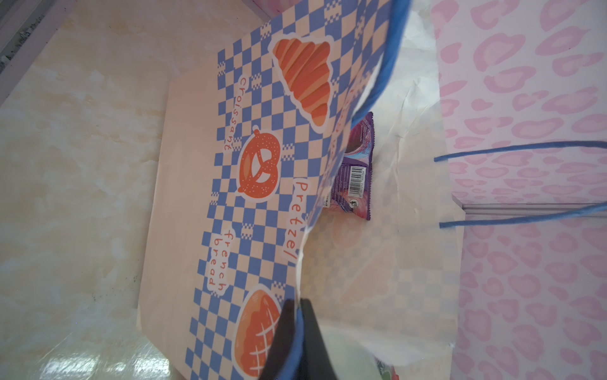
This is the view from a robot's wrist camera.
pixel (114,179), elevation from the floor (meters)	0.000
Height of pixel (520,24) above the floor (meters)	0.262
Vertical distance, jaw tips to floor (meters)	0.246
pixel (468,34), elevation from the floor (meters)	0.210
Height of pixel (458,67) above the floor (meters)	0.179
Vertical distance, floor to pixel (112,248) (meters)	0.000
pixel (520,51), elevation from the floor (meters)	0.253
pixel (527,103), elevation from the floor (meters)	0.238
